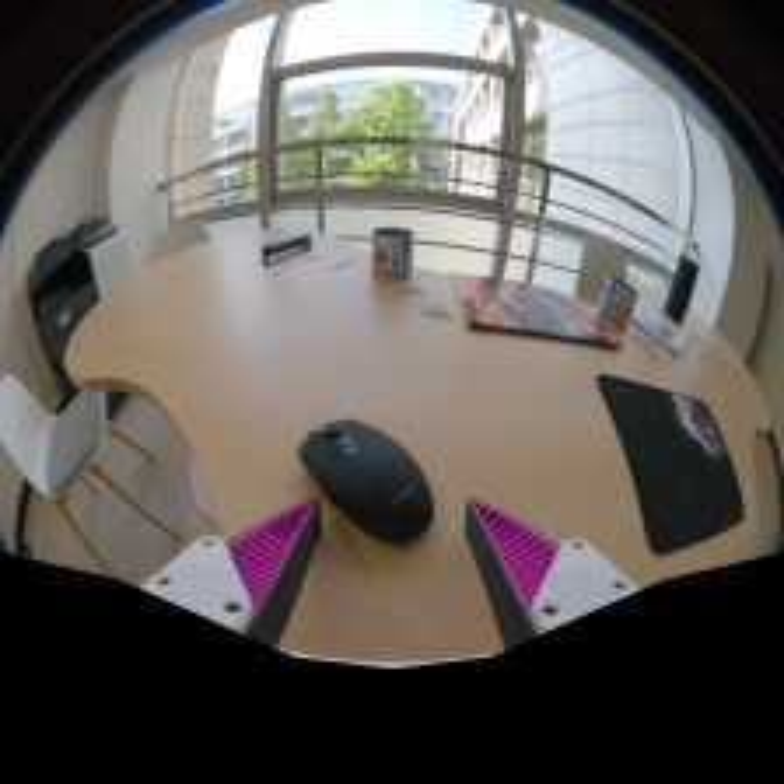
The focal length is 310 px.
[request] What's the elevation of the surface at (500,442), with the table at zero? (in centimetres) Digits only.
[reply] 0.0
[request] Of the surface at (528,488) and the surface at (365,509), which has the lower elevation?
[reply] surface at (528,488)
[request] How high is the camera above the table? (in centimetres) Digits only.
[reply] 19.9
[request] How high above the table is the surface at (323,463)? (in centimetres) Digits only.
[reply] 2.8
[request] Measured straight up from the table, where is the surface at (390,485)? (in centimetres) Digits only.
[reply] 3.6
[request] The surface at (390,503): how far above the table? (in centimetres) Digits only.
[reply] 3.2
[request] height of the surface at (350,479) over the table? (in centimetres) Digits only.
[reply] 3.4
